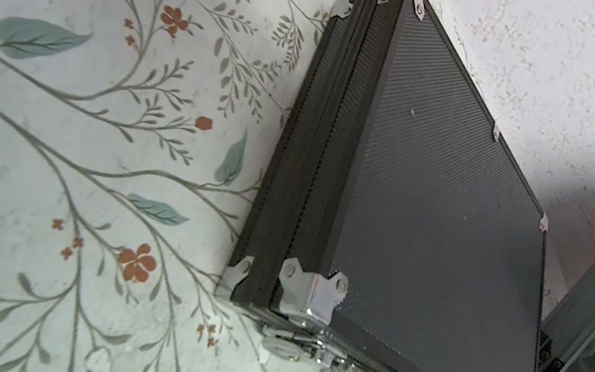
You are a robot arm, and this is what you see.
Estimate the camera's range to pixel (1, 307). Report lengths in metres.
0.165m.
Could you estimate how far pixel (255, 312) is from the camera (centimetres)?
20.1cm.
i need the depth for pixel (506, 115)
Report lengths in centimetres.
52.2cm.
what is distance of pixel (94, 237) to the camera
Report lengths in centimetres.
18.5cm.
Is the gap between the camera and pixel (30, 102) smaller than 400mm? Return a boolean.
True
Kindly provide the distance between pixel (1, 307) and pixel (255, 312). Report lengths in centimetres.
8.7cm.
